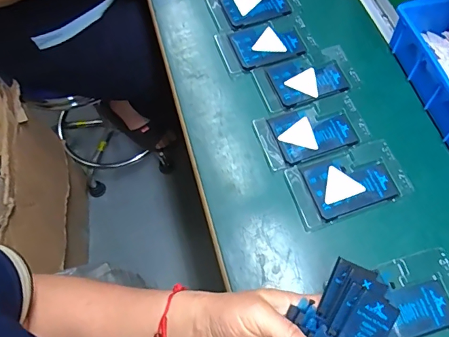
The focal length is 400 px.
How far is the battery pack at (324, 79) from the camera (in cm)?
51.9
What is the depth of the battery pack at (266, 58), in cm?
54.8
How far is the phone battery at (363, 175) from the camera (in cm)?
44.5
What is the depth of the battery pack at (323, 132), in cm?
47.8
